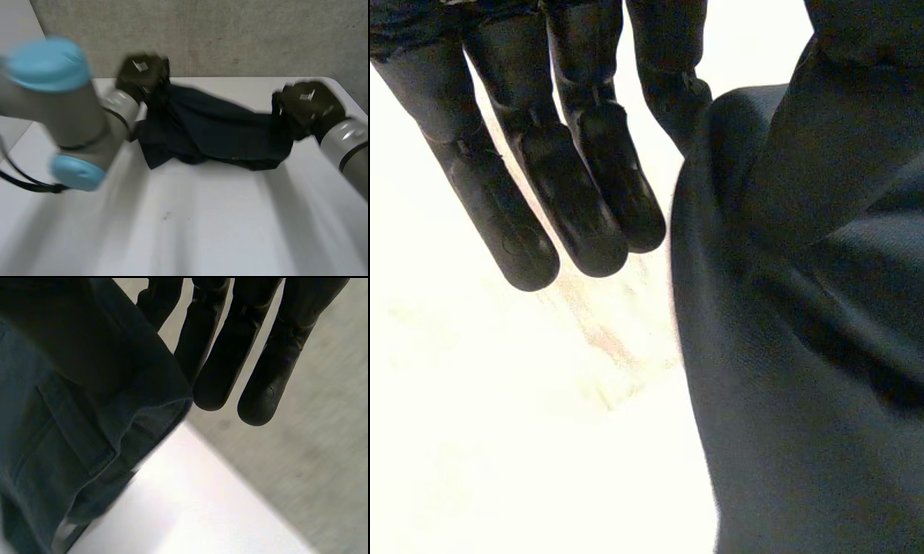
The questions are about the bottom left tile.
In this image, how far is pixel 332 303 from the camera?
59.2 cm

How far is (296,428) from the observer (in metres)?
0.645

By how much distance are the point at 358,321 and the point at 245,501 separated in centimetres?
44.0

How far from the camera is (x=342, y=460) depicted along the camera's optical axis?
0.618 m

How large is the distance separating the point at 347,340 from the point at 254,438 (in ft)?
0.927

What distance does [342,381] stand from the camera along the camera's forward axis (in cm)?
60.2

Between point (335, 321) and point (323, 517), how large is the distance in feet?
1.396

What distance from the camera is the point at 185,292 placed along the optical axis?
0.705m

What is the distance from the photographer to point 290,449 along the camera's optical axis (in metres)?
0.656

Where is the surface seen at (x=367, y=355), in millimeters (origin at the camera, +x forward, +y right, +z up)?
(581, 367, 121)

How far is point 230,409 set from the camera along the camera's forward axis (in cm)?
69.7

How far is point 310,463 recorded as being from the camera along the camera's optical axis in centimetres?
64.3

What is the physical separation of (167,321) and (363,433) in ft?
1.705

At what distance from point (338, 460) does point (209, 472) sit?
0.911 feet

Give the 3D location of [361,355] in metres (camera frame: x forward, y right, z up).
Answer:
(0.584, 0.359, 0.121)

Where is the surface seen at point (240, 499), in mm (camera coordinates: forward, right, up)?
(637, 127, -188)

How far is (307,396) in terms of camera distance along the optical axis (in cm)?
63.0

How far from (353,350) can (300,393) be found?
0.427 feet
